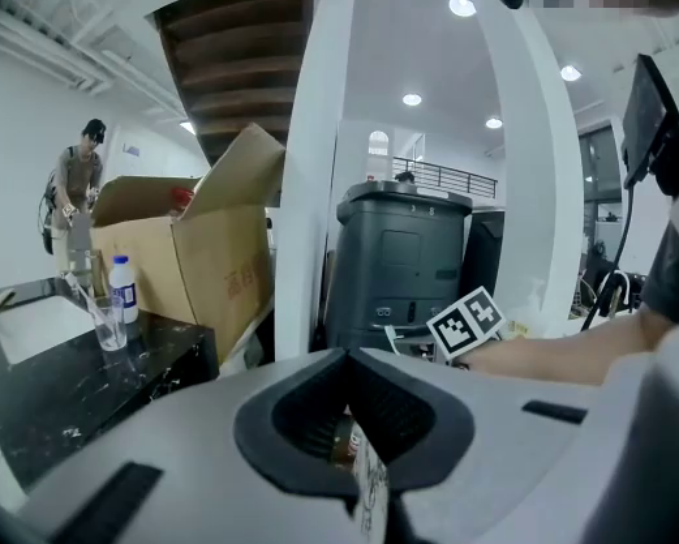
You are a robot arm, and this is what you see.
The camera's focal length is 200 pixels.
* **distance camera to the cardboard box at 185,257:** 41.9 centimetres.
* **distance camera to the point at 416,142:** 437.7 centimetres.
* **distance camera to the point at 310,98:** 53.7 centimetres.
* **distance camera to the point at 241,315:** 66.6 centimetres.
